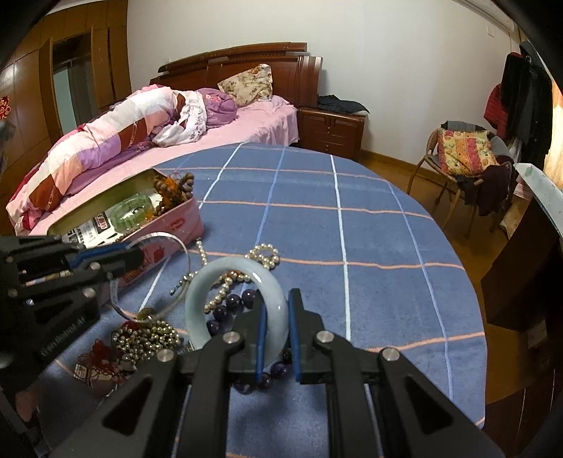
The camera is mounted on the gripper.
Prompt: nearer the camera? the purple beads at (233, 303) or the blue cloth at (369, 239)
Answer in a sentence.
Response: Pretty sure it's the purple beads.

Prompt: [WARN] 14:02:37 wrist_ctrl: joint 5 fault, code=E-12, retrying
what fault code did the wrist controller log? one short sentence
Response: The wrist controller logged fault code E-12.

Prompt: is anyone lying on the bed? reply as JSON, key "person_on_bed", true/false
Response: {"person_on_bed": false}

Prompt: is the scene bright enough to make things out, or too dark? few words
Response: bright enough, clearly visible

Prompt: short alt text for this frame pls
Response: Gripper over jewelry in a bedroom

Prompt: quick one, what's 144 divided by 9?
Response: 16

